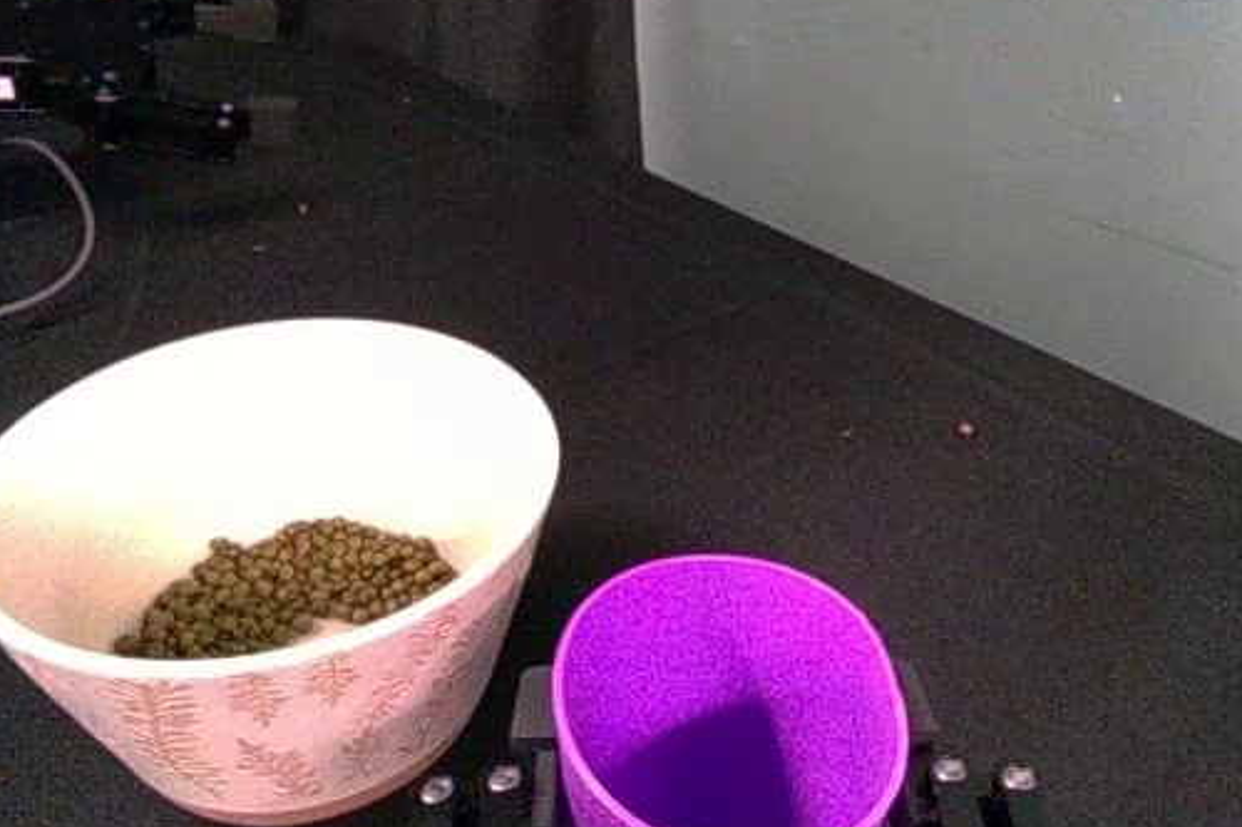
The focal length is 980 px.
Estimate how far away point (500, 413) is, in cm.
26.6
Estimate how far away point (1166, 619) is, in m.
0.308
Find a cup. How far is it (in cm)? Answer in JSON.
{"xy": [726, 694], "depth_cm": 15.9}
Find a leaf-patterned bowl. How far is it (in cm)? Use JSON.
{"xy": [234, 433], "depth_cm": 27.9}
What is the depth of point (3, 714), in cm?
25.5
